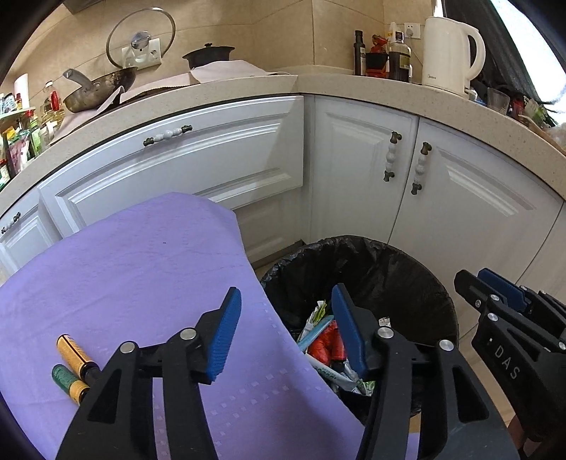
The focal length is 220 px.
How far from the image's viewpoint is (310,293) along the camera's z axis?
34.9 cm

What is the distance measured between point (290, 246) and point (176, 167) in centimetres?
59.6

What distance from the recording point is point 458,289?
0.387ft

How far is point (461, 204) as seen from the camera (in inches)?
12.40

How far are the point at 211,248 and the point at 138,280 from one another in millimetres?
86

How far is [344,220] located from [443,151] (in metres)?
0.385

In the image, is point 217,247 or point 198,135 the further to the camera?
point 198,135

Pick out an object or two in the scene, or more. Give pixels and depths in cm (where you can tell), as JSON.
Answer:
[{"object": "kettle", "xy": [449, 50]}, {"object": "black-lined trash bin", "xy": [396, 262], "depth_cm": 30.2}, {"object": "purple-covered table", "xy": [124, 265], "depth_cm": 19.2}, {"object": "pan", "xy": [99, 92]}, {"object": "pot", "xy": [209, 57]}]

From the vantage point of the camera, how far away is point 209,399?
103 millimetres

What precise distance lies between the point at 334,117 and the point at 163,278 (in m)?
0.554

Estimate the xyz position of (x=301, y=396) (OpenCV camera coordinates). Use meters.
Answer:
(0.009, 0.096, 0.106)

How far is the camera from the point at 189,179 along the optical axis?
19.63 inches

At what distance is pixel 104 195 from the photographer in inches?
14.89

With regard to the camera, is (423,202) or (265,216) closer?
(423,202)

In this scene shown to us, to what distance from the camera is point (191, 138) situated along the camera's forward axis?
0.444m

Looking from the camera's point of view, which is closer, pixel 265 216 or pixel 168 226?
pixel 168 226

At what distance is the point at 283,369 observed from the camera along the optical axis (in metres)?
0.121

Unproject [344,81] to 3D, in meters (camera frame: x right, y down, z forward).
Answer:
(0.137, -0.367, 0.401)
